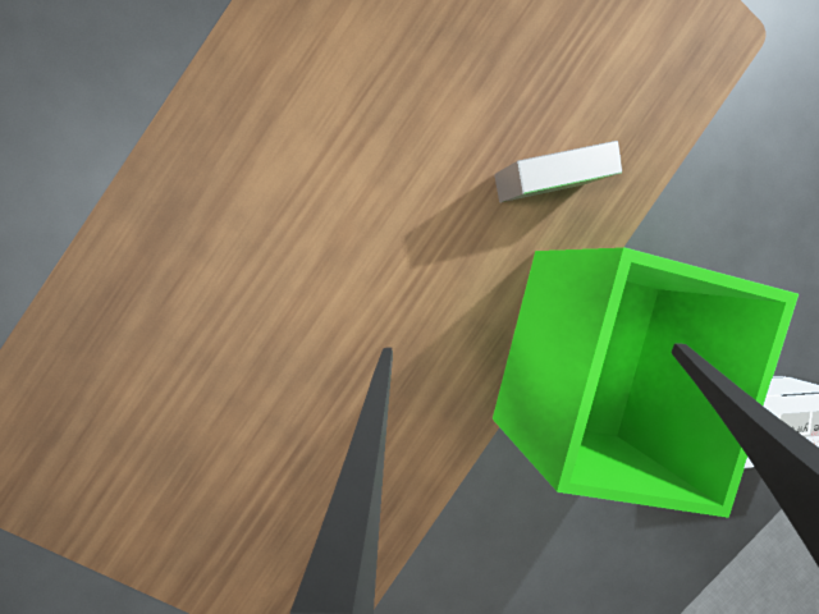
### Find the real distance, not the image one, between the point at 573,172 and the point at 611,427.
19.0 centimeters.

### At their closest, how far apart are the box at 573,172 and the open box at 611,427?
3.8 centimeters.

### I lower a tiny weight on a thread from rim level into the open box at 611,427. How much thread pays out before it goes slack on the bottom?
8.9 centimeters.

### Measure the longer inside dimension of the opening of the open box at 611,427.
11.4 centimeters.

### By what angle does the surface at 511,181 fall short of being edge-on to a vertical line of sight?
0 deg.

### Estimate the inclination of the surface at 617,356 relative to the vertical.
90 deg.

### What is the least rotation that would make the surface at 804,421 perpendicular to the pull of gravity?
0 deg.

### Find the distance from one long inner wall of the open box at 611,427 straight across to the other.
9.2 centimeters.

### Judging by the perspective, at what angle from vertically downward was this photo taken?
11 deg.

